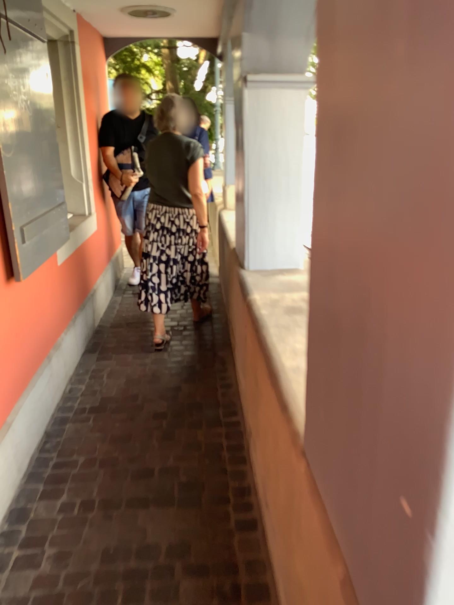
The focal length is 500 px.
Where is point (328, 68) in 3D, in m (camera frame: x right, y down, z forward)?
(0.17, -0.38, 0.82)

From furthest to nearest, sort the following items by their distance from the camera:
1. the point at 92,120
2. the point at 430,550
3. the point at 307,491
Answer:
the point at 92,120 → the point at 307,491 → the point at 430,550

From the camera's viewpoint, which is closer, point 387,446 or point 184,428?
point 387,446

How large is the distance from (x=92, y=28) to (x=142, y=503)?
142 inches

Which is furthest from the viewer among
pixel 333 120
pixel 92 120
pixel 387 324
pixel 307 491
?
pixel 92 120

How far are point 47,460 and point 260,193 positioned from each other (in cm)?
163

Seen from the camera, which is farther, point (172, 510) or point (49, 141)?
point (49, 141)

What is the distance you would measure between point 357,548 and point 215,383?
2170 millimetres

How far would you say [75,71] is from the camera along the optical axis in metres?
3.43

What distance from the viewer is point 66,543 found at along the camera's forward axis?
1.80m

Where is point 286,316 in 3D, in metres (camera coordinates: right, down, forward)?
(0.23, 0.08, 1.94)

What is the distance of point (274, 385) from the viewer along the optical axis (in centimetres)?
158

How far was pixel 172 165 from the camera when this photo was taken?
3125mm

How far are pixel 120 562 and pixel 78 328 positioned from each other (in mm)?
1694

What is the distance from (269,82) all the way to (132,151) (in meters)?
2.13

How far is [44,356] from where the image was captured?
8.26 ft

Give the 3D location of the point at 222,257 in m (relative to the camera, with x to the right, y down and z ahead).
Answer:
(-0.02, -0.24, 3.13)

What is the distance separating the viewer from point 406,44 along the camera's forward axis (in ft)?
1.73

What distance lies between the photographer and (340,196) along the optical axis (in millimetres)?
790

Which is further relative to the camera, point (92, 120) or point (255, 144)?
point (92, 120)

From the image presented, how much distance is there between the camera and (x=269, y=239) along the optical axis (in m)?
2.54

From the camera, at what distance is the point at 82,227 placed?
3.29 m

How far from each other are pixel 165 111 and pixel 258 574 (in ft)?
8.32
